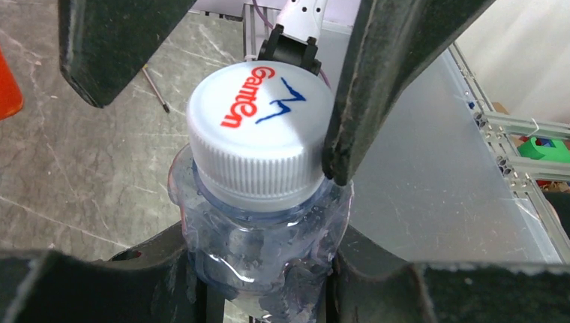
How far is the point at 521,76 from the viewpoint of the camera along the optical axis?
1.119 metres

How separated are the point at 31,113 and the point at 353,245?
0.520 m

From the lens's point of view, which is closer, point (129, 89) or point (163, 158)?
point (163, 158)

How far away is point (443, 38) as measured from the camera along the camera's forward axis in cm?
7.8

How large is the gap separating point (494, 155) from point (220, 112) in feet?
2.432

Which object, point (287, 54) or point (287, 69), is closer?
point (287, 69)

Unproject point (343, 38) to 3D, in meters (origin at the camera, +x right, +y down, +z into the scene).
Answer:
(0.134, -0.282, 0.740)

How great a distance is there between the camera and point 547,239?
566 mm

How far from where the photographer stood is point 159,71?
544 mm

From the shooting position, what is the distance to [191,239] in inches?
2.97

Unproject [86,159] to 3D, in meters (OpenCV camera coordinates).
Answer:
(-0.263, -0.003, 0.427)

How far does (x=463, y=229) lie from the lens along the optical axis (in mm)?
528

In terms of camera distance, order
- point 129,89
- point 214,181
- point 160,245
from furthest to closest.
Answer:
point 129,89 > point 160,245 > point 214,181

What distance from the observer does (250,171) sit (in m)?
0.057

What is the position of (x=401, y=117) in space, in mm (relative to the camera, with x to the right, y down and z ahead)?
(232, -87, 642)

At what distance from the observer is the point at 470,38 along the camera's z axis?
100.0 cm

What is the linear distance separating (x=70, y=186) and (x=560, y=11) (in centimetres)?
129.5

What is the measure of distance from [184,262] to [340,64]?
2.183 ft

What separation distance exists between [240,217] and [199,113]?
2.2cm

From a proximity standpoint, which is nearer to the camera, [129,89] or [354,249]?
[354,249]

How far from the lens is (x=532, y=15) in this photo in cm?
94.4

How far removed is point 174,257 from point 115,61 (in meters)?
0.049

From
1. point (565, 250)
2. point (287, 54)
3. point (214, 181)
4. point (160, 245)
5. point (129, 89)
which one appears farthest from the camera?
point (565, 250)
